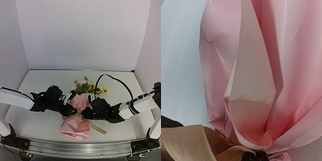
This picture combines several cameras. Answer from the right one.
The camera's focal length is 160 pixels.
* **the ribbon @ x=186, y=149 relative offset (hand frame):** 4 cm left, 1 cm up, 1 cm back
